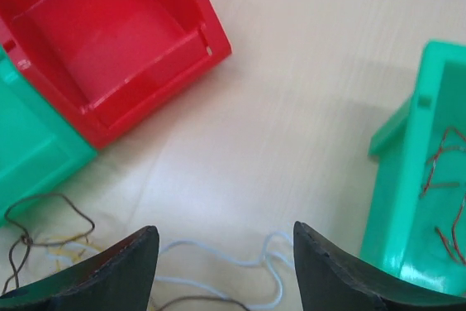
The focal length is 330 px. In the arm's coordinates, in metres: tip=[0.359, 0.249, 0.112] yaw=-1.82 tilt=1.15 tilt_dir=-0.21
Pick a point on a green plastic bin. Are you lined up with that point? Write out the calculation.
Green plastic bin: pixel (28, 126)
Spot straight below the gripper: (239, 249)
Gap right in the picture ≈ -0.172 m
Gap up in the picture ≈ 0.101 m
Picture right, in the arm's axes = (cos(yaw), sin(yaw)) = (cos(-1.82), sin(-1.82)) = (-0.247, -0.969)
Picture up, in the arm's axes = (-sin(yaw), cos(yaw)) = (0.969, -0.247)
Move = gap right * picture right + gap up * picture up = -0.172 * (-0.247, -0.969) + 0.101 * (0.969, -0.247) = (0.140, 0.142) m
Target = tip + move = (0.359, 0.249) + (0.140, 0.142) = (0.499, 0.391) m
Length of the move = sqrt(0.140^2 + 0.142^2) = 0.199 m
Lined up (within 0.02 m)? 0.199 >= 0.02, so no
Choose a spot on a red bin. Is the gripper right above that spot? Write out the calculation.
Red bin: pixel (106, 53)
Spot straight below the gripper: (239, 249)
Gap right in the picture ≈ -0.109 m
Gap up in the picture ≈ 0.162 m
Picture right, in the arm's axes = (cos(yaw), sin(yaw)) = (cos(-1.82), sin(-1.82)) = (-0.247, -0.969)
Picture up, in the arm's axes = (-sin(yaw), cos(yaw)) = (0.969, -0.247)
Move = gap right * picture right + gap up * picture up = -0.109 * (-0.247, -0.969) + 0.162 * (0.969, -0.247) = (0.184, 0.066) m
Target = tip + move = (0.359, 0.249) + (0.184, 0.066) = (0.543, 0.315) m
Length of the move = sqrt(0.184^2 + 0.066^2) = 0.195 m
Lined up (within 0.02 m)? 0.195 >= 0.02, so no
